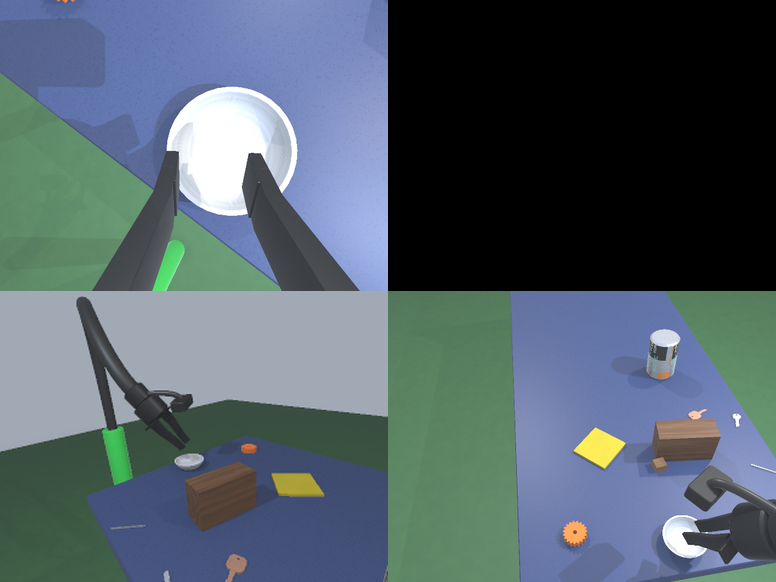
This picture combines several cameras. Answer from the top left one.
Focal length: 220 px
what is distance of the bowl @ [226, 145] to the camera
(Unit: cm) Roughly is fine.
Somewhere near 16 cm.
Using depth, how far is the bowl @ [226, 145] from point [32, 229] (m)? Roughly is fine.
It's about 1.44 m.
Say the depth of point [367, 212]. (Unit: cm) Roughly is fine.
It's roughly 15 cm from the lens.
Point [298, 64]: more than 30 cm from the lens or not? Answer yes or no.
No.
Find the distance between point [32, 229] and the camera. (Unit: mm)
Close to 1199 mm.
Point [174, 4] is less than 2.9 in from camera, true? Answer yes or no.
No.
